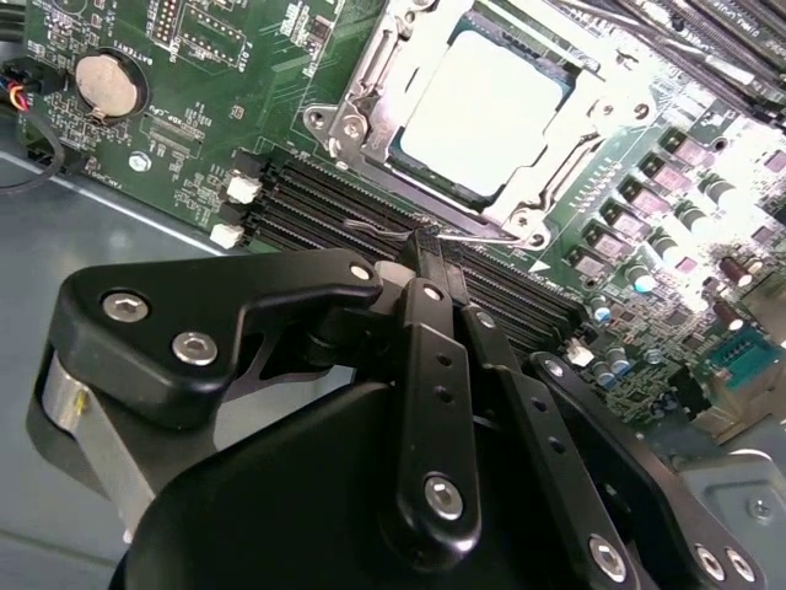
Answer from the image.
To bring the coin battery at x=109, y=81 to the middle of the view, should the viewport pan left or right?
left
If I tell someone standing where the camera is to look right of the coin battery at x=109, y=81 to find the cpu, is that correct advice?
yes
